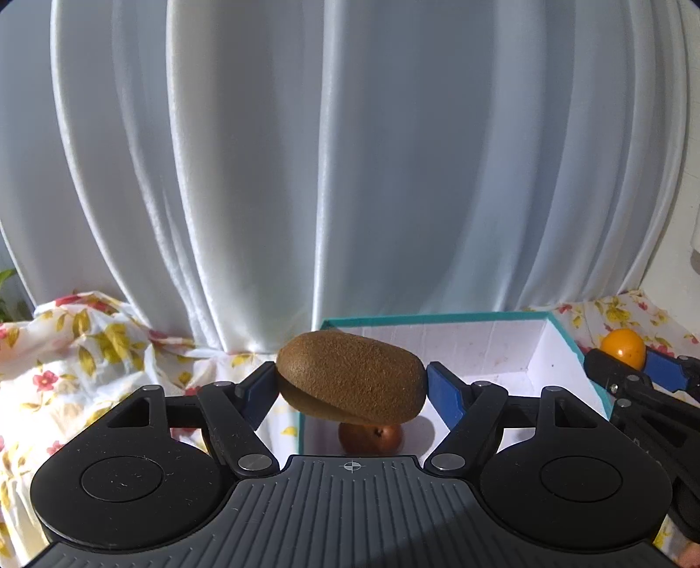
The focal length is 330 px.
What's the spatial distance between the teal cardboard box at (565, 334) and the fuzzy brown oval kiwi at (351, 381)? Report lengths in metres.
0.320 m

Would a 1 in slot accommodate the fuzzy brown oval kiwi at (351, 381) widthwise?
nope

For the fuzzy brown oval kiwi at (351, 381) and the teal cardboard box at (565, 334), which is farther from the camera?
the teal cardboard box

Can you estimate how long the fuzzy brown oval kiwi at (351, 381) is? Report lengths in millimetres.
65 mm

